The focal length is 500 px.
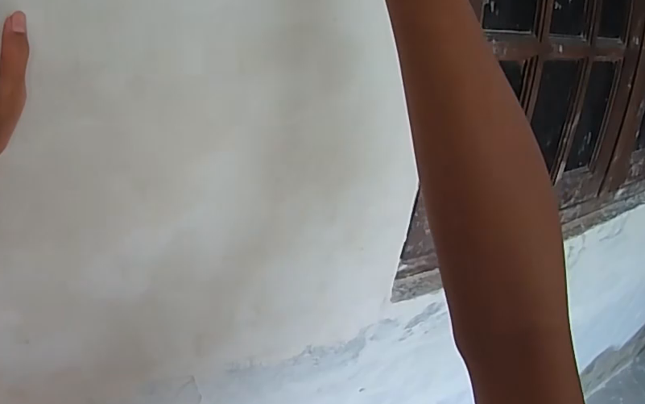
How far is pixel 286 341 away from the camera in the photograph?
1.906 feet

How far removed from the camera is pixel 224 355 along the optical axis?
1.800ft

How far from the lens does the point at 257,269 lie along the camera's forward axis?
49.2 centimetres

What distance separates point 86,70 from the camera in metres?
0.31

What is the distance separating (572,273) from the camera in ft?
2.88

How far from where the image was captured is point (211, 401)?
1.934 ft

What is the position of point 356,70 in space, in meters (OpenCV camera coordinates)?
(0.033, -0.112, 0.423)

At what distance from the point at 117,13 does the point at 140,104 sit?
7.3 cm

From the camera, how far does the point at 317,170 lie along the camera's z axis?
0.46 metres

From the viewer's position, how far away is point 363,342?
2.139 feet

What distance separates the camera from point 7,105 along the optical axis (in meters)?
0.27

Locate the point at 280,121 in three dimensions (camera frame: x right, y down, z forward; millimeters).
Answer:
(-34, -67, 414)

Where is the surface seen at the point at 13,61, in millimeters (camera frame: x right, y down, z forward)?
(-192, -91, 260)
